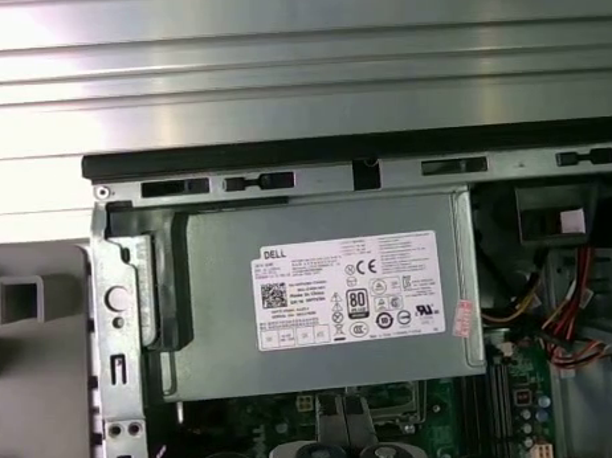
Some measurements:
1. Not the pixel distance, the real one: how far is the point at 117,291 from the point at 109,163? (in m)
Approximately 0.050m.
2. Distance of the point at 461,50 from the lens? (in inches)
Looks like 15.1in.
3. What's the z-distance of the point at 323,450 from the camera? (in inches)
It's roughly 4.5in from the lens.
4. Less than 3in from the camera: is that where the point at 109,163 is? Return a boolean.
false
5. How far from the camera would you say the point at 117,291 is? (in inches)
7.9in.
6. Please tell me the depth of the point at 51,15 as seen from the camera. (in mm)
Maybe 378mm.
